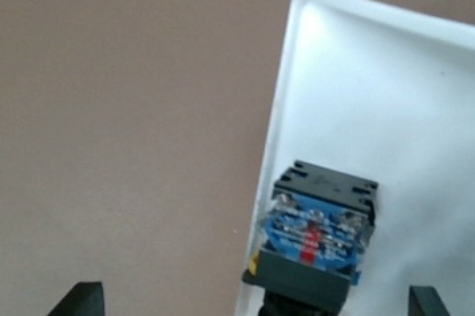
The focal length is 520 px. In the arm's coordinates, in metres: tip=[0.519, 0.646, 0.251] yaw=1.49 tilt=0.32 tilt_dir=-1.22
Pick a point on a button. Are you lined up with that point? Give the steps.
Button: at (308, 289)
Spot straight below the gripper: (273, 277)
Offset right in the image ≈ 0.012 m
Offset up in the image ≈ -0.003 m
Image right, in the arm's axes = (cos(yaw), sin(yaw)) = (cos(1.49), sin(1.49)) = (0.081, 0.997)
Image up, in the arm's axes = (-sin(yaw), cos(yaw)) = (-0.997, 0.081)
Move = offset right × image right + offset up × image up = 0.012 × (0.081, 0.997) + (-0.003) × (-0.997, 0.081) = (0.004, 0.012) m
New position = tip + move = (0.519, 0.646) + (0.004, 0.012) = (0.523, 0.658) m
Length of the move = √(0.004² + 0.012²) = 0.013 m
Lined up (within 0.02 m)? 0.013 < 0.02, so yes
